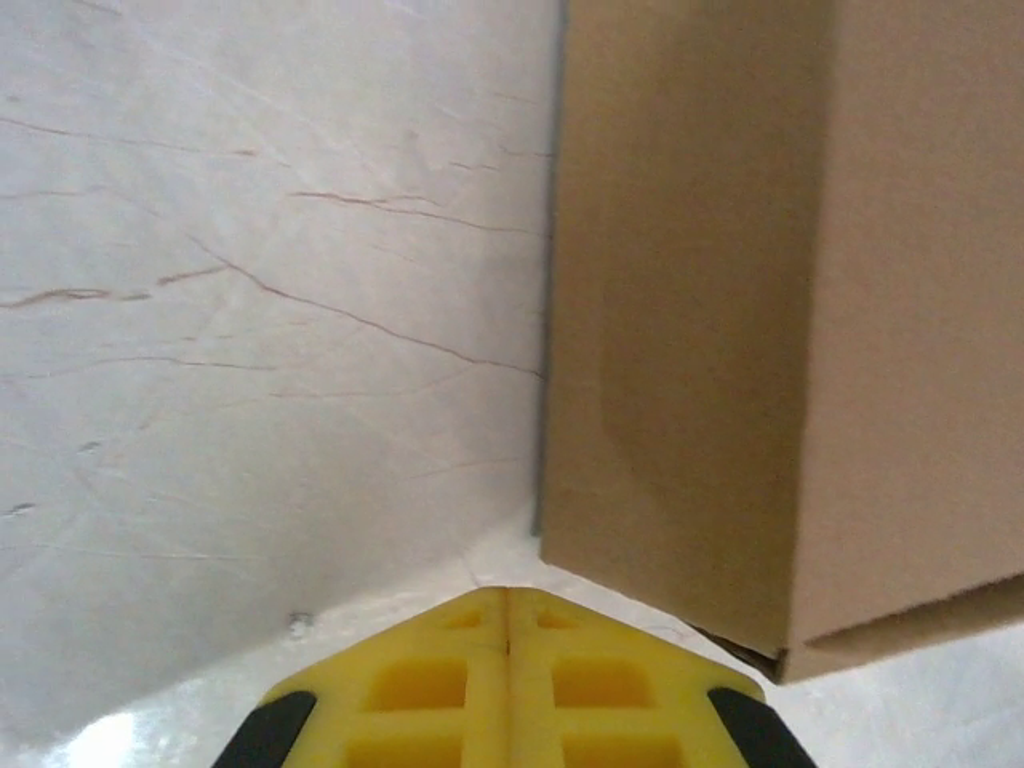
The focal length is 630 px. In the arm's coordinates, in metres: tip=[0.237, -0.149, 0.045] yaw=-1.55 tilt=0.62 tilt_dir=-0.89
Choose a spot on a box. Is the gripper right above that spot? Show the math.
Box: pixel (752, 304)
Where the gripper would land: (432, 562)
Gap right in the picture ≈ 0.028 m
Gap up in the picture ≈ 0.046 m
Picture right, in the arm's axes = (cos(yaw), sin(yaw)) = (cos(-1.55), sin(-1.55)) = (0.021, -1.000)
Picture up, in the arm's axes = (-sin(yaw), cos(yaw)) = (1.000, 0.021)
Move = gap right × picture right + gap up × picture up = 0.028 × (0.021, -1.000) + 0.046 × (1.000, 0.021) = (0.047, -0.027) m
New position = tip + move = (0.237, -0.149) + (0.047, -0.027) = (0.284, -0.176) m
Distance to move = √(0.047² + (-0.027)²) = 0.054 m
Lined up (within 0.02 m)? 0.054 ≥ 0.02, so no
